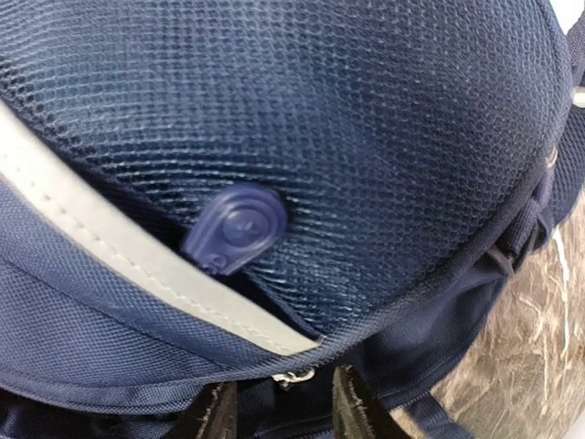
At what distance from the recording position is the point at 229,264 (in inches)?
2.03

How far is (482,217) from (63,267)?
8.4 cm

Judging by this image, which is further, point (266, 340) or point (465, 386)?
point (465, 386)

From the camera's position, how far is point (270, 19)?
0.042 m

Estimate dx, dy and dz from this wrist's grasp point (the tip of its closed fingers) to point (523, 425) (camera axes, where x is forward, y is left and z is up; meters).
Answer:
(0.108, -0.239, -0.154)

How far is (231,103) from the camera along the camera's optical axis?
46 mm

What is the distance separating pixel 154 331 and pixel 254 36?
0.062m

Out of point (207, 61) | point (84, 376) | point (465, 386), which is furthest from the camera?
point (465, 386)

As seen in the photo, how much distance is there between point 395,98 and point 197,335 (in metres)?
0.060

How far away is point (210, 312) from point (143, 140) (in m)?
0.034

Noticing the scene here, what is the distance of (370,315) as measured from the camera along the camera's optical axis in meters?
0.063

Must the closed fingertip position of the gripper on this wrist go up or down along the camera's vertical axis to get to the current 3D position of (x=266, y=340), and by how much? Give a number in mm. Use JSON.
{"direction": "up", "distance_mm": 26}

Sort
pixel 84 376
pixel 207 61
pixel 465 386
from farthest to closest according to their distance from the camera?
pixel 465 386 > pixel 84 376 > pixel 207 61

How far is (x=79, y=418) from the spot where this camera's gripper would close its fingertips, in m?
0.101

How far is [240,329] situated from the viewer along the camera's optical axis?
62 millimetres

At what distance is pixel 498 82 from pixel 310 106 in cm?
3.7

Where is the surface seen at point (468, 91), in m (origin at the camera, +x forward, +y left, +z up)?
(0.047, -0.033, 0.023)

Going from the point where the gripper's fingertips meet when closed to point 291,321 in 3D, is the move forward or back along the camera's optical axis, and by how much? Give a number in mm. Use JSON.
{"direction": "back", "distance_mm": 31}

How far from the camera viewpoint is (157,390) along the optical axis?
0.253 feet

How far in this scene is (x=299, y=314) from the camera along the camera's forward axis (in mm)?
62

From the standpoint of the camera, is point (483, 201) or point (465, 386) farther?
point (465, 386)

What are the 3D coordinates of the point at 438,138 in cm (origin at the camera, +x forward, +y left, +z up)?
(5.0, -2.7, 1.4)

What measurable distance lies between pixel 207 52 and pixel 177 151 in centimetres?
1.7

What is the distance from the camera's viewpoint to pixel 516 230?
3.44 inches

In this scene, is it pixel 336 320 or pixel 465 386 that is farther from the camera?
pixel 465 386

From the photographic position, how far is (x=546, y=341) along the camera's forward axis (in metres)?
0.210

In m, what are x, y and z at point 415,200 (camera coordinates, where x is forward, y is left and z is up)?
(0.054, -0.024, 0.004)
